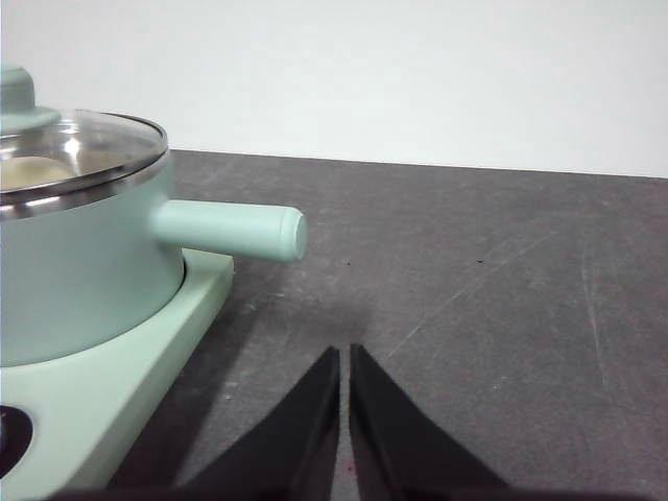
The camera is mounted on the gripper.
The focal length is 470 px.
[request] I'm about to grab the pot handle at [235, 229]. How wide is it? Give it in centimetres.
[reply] Around 2.9 centimetres, I'd say.
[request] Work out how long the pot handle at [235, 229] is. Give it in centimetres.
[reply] Probably 8.5 centimetres.
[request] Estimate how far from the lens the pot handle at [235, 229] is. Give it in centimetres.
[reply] It's roughly 25.3 centimetres from the lens.
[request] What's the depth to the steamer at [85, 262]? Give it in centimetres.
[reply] 23.4 centimetres, roughly.
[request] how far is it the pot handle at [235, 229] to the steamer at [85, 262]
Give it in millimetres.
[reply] roughly 74 millimetres
